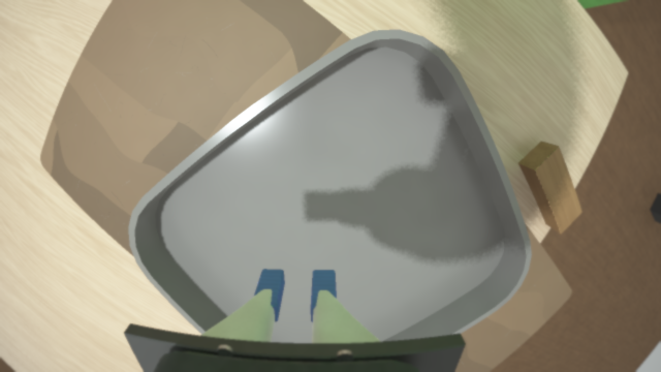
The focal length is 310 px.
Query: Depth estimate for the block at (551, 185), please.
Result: ~9.1 inches
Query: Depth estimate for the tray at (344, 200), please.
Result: ~9.9 inches
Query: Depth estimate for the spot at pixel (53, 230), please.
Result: ~10.0 inches
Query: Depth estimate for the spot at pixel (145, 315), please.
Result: ~11.4 inches
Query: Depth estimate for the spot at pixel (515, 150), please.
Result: ~9.8 inches
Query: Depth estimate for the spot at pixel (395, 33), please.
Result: ~7.0 inches
